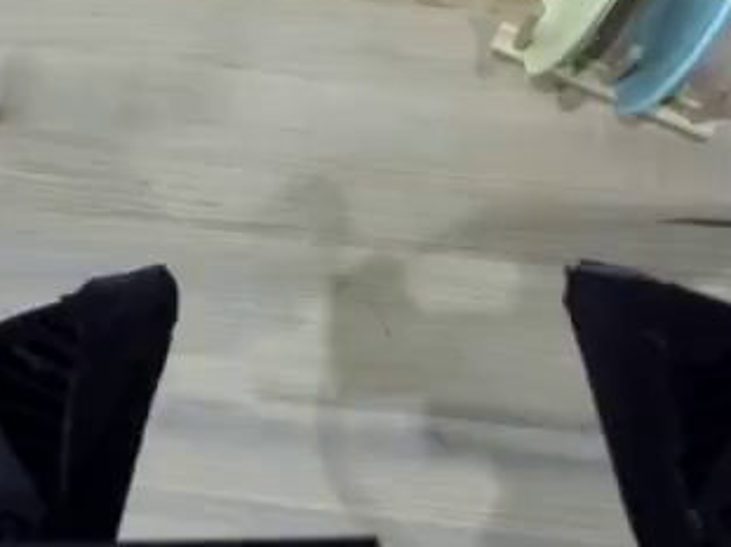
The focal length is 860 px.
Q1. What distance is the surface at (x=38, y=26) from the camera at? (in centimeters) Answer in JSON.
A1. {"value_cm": 47.9}

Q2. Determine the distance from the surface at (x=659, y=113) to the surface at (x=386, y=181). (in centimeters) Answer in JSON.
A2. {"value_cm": 15.1}

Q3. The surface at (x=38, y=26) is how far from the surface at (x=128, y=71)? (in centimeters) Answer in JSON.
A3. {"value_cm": 5.8}

